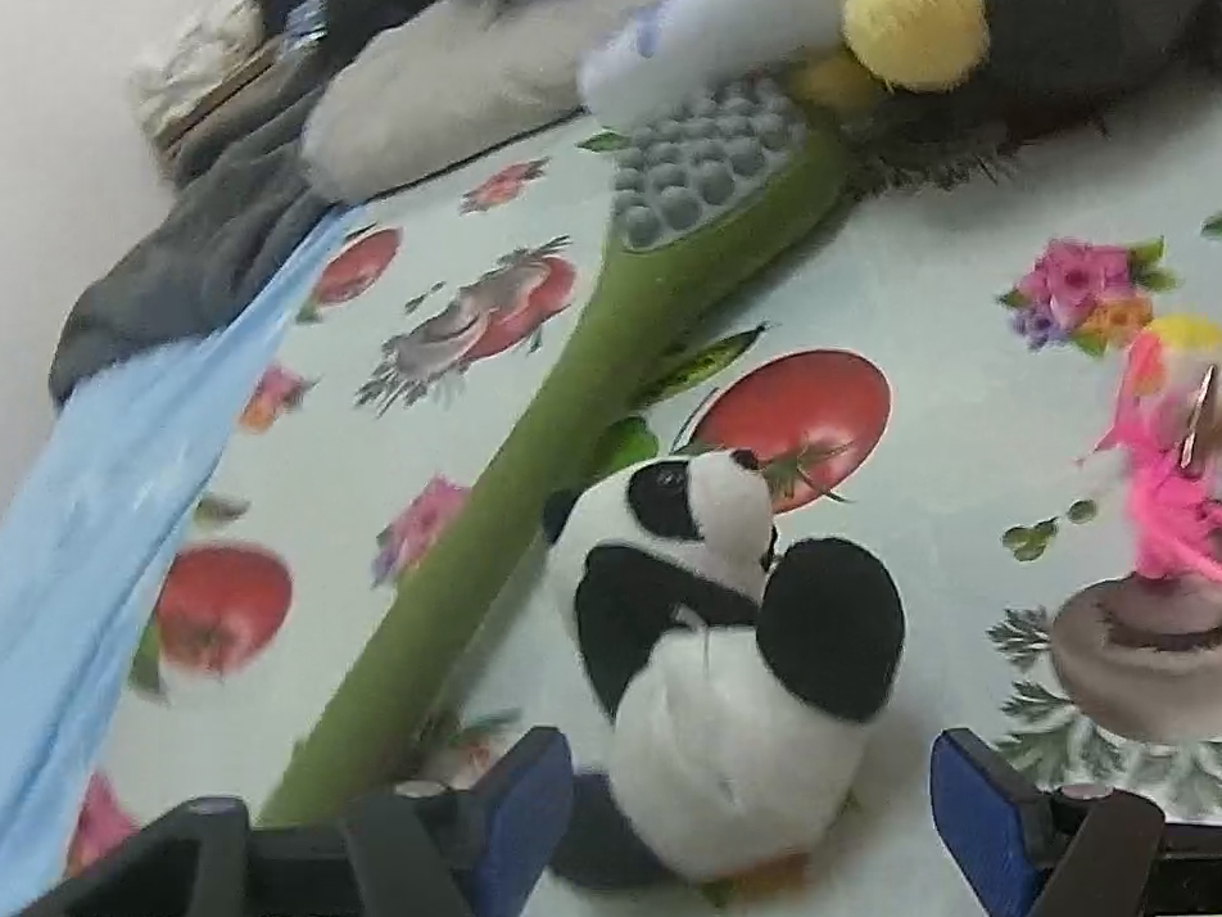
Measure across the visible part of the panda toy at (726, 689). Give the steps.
True size: about 9.5 cm
Endpoints: (722, 453), (731, 880)
Apparent size = sqrt((731 - 722)^2 + (880 - 453)^2) = 427 px
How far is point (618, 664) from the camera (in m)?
0.206
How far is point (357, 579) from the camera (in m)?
0.356
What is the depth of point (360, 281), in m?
0.526
